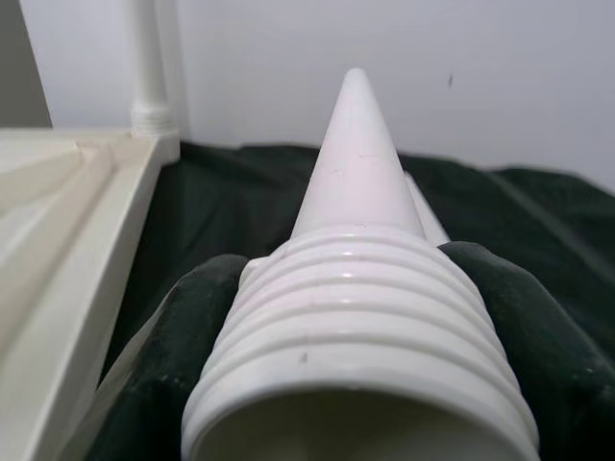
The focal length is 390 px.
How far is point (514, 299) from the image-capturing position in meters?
0.06

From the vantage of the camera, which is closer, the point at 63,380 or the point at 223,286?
the point at 223,286

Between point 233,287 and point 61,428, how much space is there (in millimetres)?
117

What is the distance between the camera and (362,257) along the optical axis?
6.2 centimetres

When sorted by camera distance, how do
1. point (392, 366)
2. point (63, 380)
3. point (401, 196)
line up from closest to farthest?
1. point (392, 366)
2. point (401, 196)
3. point (63, 380)

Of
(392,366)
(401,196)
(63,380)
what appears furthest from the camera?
(63,380)

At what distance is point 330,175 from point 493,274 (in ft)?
0.15

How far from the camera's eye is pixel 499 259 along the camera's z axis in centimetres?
7.5

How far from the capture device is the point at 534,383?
60 millimetres

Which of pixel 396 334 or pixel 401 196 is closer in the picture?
pixel 396 334

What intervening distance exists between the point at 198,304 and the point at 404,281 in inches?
1.36

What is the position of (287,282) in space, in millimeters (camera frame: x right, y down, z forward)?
(-3, 9, 60)

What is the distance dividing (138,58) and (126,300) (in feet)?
1.12

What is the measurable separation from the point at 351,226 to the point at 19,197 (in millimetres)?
332

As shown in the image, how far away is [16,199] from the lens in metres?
0.30

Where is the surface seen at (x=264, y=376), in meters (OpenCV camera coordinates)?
(-0.006, 0.021, 0.054)

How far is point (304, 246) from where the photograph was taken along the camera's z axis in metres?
0.07

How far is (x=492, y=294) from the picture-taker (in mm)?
67

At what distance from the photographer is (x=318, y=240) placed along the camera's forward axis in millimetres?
66

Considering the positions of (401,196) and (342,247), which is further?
(401,196)

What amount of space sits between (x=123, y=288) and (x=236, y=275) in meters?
0.18

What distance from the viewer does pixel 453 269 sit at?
6.6 centimetres

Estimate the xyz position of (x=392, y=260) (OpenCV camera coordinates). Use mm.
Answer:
(14, 6, 62)
